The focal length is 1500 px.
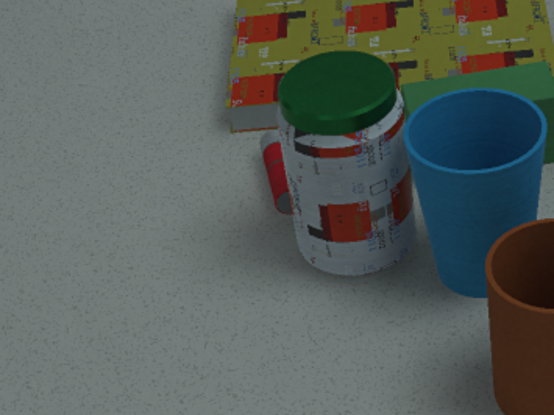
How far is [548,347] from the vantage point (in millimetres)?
776

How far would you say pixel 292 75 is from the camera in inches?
35.40

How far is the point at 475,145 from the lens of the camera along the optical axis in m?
0.915

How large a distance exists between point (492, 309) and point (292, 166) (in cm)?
16.8

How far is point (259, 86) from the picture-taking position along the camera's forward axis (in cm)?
107.8

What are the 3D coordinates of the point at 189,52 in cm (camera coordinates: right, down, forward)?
(-6.8, -12.1, 116.9)

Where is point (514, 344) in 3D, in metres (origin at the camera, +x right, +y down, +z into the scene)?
(0.125, 0.072, 0.788)

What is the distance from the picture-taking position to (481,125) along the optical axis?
90.7 cm

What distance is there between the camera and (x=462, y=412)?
0.841m

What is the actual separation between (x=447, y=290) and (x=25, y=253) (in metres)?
0.286

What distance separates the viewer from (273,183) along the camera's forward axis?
99.8cm

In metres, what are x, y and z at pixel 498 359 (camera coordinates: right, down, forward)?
(0.120, 0.082, 0.812)

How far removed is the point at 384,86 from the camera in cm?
87.7

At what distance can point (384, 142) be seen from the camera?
2.887ft
